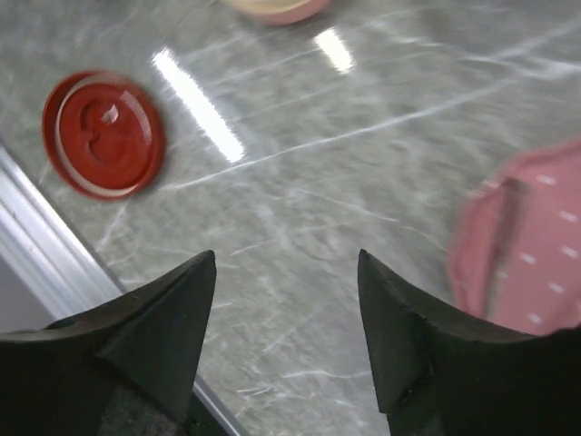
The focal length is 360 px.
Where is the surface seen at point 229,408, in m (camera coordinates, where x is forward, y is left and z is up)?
(0.387, 0.074, -0.210)

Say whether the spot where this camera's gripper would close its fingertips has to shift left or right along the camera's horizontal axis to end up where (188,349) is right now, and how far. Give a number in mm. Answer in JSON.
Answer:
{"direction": "left", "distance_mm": 30}

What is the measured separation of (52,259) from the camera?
1.252 ft

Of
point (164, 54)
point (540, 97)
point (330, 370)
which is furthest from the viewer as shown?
point (330, 370)

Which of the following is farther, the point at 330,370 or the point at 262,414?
the point at 262,414

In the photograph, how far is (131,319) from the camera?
81 millimetres

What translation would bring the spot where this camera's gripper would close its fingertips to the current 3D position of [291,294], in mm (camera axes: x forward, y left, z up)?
(197, 0, -58)

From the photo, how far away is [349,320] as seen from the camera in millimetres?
342

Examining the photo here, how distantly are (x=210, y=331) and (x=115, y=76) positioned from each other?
0.26 meters

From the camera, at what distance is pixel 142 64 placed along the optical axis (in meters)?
0.32

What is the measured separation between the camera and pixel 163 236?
355 millimetres

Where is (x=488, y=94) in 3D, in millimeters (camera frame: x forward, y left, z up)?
(283, -153, 98)

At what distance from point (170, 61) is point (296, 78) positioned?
0.12 meters

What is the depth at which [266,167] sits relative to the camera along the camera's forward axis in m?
0.32

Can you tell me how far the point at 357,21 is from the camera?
0.29 m

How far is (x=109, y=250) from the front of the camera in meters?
0.37

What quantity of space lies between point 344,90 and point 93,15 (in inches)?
9.35

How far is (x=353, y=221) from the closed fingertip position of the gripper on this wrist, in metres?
0.18

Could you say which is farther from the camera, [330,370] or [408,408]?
[330,370]

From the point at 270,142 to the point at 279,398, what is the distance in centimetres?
26.4

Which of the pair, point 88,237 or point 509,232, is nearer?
point 509,232

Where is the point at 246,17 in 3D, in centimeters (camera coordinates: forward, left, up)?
(30.0, 4.3, 16.8)

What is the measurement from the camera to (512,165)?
0.28m

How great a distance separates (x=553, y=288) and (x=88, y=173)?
0.43 metres

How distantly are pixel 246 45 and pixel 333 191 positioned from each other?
14.6cm

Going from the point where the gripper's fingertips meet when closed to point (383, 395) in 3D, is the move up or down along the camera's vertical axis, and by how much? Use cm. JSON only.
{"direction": "down", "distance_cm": 3.5}

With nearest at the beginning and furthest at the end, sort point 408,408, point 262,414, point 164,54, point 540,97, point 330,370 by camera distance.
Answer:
1. point 408,408
2. point 540,97
3. point 164,54
4. point 330,370
5. point 262,414
